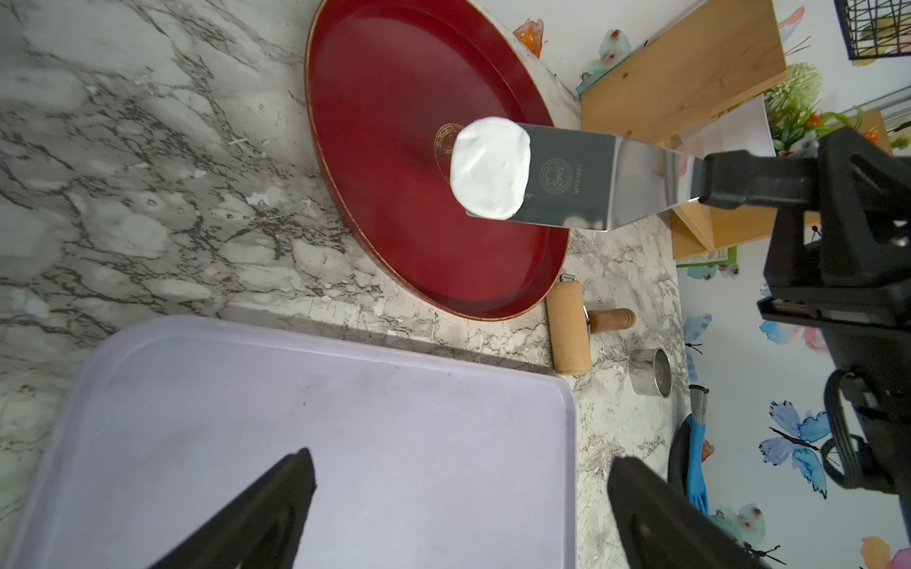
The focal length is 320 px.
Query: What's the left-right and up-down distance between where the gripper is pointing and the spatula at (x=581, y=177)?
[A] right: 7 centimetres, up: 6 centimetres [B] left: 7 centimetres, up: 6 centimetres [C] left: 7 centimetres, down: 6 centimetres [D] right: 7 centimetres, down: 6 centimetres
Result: [A] right: 7 centimetres, up: 6 centimetres
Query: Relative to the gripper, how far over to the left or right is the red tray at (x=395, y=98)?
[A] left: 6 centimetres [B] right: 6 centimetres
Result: [A] left: 6 centimetres
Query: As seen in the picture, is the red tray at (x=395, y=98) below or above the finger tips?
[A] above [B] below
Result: [A] above
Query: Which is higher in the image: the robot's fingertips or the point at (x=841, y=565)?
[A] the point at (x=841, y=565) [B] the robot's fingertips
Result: [B] the robot's fingertips
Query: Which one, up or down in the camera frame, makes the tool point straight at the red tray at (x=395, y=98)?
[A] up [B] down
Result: [A] up
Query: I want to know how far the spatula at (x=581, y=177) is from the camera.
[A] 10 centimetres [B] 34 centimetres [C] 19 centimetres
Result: [C] 19 centimetres
